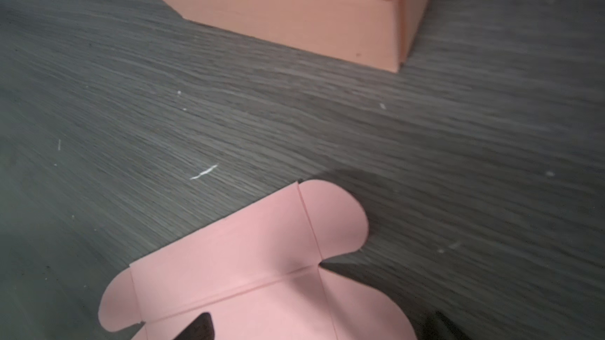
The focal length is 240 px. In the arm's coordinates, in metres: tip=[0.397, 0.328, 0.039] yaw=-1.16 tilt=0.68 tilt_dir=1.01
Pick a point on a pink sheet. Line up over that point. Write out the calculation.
Pink sheet: pixel (312, 335)
Going straight down, the gripper lands at: (335, 306)
Offset right in the picture: about -0.012 m
Offset up in the picture: about -0.015 m
Picture right, in the arm's axes = (cos(yaw), sin(yaw)) = (cos(-1.16), sin(-1.16)) = (0.399, -0.917)
Picture up, in the arm's axes = (-sin(yaw), cos(yaw)) = (0.917, 0.399)
Move = offset right * picture right + offset up * picture up = -0.012 * (0.399, -0.917) + (-0.015) * (0.917, 0.399) = (-0.019, 0.005) m
New position = tip + move = (0.397, 0.328) + (-0.019, 0.005) = (0.378, 0.333) m
Distance to move = sqrt((-0.019)^2 + 0.005^2) = 0.01965 m
Lined up already (within 0.02 m)? 0.01965 < 0.02, so yes
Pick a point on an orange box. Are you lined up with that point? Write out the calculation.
Orange box: pixel (349, 18)
Going straight down, the gripper lands at: (335, 306)
Offset right in the picture: about 0.019 m
Offset up in the picture: about 0.105 m
Picture right, in the arm's axes = (cos(yaw), sin(yaw)) = (cos(-1.16), sin(-1.16)) = (0.399, -0.917)
Picture up, in the arm's axes = (-sin(yaw), cos(yaw)) = (0.917, 0.399)
Move = offset right * picture right + offset up * picture up = 0.019 * (0.399, -0.917) + 0.105 * (0.917, 0.399) = (0.104, 0.024) m
New position = tip + move = (0.397, 0.328) + (0.104, 0.024) = (0.501, 0.352) m
Distance to move = sqrt(0.104^2 + 0.024^2) = 0.107 m
Lined up (within 0.02 m)? 0.107 >= 0.02, so no
